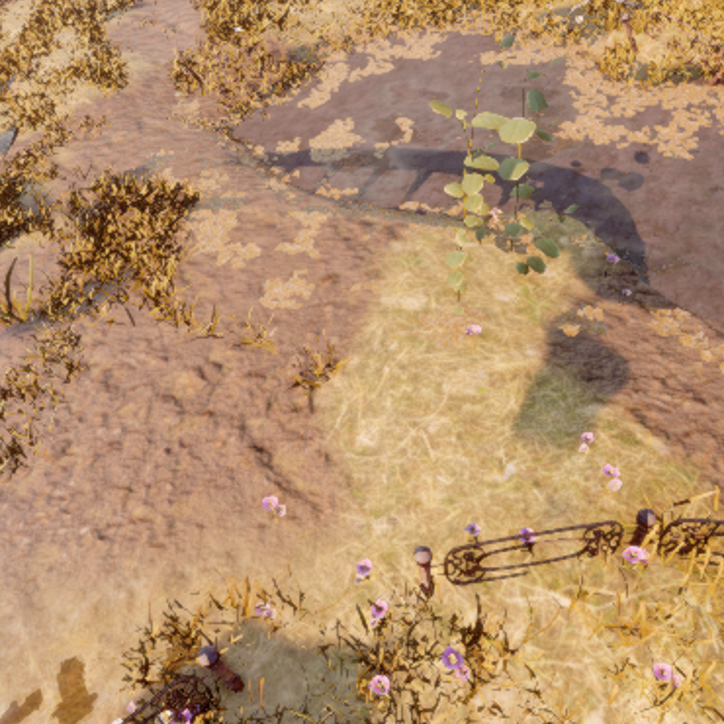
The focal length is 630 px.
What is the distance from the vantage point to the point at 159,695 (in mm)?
5069

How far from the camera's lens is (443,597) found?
615cm

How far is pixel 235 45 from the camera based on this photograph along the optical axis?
53.3 ft

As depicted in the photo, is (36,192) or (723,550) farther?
(36,192)

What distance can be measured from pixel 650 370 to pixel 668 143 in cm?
588

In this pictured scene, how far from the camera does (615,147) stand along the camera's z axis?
11823 millimetres

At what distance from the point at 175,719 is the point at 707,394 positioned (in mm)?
6805

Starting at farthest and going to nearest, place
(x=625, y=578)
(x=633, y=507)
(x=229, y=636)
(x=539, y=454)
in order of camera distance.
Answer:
1. (x=539, y=454)
2. (x=633, y=507)
3. (x=229, y=636)
4. (x=625, y=578)

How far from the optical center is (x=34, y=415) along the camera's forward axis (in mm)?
8591

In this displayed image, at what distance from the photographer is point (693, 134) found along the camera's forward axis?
11.8 m

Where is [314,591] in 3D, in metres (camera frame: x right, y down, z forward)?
(-0.49, 2.35, 6.42)

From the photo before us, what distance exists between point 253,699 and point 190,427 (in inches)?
134

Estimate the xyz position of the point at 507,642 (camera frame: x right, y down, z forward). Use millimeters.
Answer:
(1290, 2486, 5562)

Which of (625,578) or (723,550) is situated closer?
(625,578)

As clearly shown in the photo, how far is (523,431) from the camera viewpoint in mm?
7299

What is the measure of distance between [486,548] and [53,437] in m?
5.73

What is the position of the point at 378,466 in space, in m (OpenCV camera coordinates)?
(0.19, 1.22, 7.27)

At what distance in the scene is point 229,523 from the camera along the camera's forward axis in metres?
7.06

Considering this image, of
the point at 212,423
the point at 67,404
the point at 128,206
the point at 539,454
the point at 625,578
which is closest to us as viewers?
the point at 625,578

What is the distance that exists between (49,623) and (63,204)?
28.0 feet

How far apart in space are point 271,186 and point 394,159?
2.61 m

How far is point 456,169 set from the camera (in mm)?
12093
